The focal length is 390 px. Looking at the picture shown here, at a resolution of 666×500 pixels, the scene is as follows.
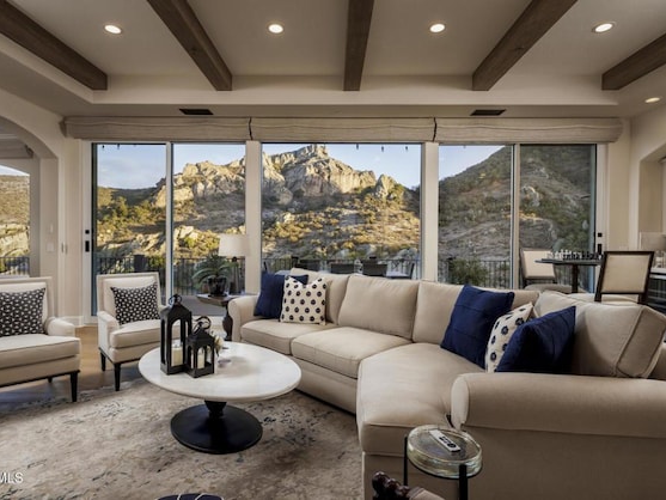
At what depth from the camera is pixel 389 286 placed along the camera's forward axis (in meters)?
3.08

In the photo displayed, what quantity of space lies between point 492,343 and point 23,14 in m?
4.09

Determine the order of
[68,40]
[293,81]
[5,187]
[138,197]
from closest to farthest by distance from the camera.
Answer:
[68,40]
[293,81]
[138,197]
[5,187]

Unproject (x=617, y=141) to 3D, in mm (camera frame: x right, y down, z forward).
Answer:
(3475, -1323, 4828)

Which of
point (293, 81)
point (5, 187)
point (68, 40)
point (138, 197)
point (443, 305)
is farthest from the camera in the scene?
point (5, 187)

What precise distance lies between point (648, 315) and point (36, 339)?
3.51 metres

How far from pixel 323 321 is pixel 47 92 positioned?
3.69 m

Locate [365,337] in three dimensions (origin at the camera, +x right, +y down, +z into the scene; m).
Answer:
(0.23, 0.64, 2.80)

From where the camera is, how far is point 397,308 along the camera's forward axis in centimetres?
293

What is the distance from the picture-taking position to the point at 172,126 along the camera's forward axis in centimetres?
467

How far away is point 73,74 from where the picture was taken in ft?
12.3

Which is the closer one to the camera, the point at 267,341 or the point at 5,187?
the point at 267,341

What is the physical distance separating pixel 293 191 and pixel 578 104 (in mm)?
3388

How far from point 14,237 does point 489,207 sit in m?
7.45

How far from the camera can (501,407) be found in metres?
1.47

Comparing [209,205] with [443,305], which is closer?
[443,305]

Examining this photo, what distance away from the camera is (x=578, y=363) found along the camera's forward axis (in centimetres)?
174

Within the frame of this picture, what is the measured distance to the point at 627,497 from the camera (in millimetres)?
1493

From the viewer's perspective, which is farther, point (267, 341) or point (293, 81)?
point (293, 81)

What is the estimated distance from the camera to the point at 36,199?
583 cm

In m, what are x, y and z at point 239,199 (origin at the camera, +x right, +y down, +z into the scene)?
(-1.22, -0.66, 5.02)

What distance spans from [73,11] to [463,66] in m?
3.50

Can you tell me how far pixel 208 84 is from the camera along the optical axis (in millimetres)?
4211
